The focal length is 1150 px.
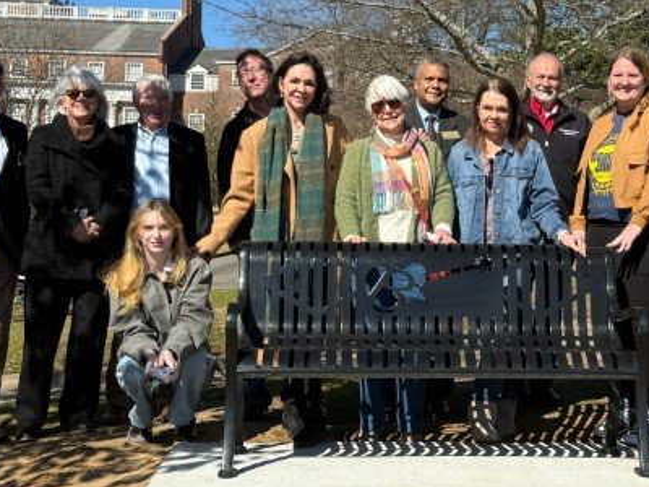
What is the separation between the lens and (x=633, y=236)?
19.1 feet

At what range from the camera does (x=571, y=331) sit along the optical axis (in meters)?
5.82

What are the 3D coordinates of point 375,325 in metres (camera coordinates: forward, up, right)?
(5.88, -0.42, 0.26)

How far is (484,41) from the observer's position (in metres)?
12.8

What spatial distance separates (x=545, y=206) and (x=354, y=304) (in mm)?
1178

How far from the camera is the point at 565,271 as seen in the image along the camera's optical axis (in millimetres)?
5941

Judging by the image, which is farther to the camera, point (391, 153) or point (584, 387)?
point (584, 387)

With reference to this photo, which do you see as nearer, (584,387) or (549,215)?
(549,215)

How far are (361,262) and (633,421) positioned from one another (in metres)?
1.73

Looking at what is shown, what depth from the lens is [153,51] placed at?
7828cm

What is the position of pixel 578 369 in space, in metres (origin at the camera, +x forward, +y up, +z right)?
(5.34, -0.59, 1.19)

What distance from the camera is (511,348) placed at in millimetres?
5669

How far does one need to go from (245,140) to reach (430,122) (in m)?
1.17

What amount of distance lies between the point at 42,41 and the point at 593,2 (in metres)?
27.5

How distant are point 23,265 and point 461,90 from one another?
8.73 meters

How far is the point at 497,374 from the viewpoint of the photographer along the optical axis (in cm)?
535

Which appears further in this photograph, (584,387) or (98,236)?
(584,387)

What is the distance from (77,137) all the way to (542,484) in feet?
10.7

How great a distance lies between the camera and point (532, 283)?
6.00 metres

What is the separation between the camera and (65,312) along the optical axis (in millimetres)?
6599

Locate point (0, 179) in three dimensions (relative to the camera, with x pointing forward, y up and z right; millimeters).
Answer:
(6481, 355, -1780)
